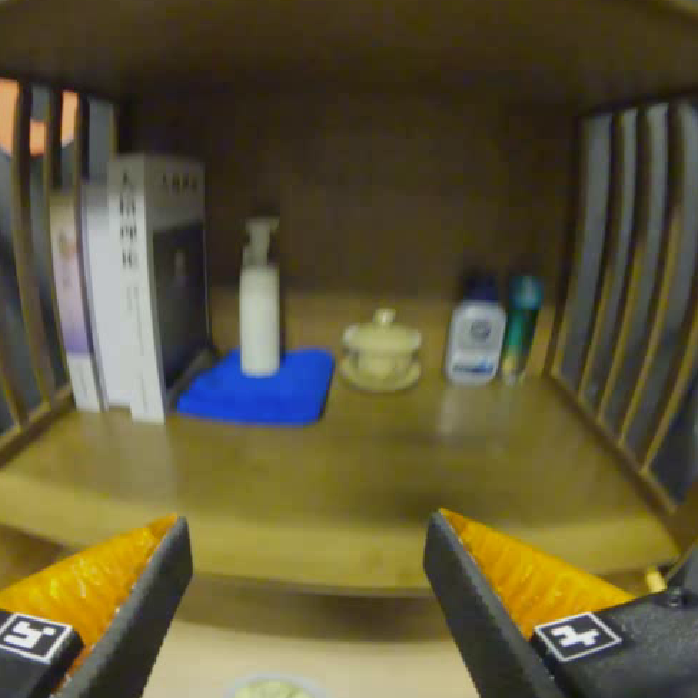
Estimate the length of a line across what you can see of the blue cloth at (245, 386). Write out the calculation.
Physical span ≈ 14.2 cm
Edges: (190, 386), (328, 386)
Span in the image = 328 − 190 = 138 px
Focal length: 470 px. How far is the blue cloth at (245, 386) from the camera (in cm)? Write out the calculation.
Distance from the camera = focal length × physical span ÷ span in the image = 470 × 14.2 ÷ 138 = 48.4 cm
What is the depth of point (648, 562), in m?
0.230
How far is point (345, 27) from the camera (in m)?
0.248
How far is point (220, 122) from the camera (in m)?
0.476
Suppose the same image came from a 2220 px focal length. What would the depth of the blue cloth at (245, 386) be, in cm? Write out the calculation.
Distance from the camera = focal length × physical span ÷ span in the image = 2220 × 14.2 ÷ 138 = 228.4 cm
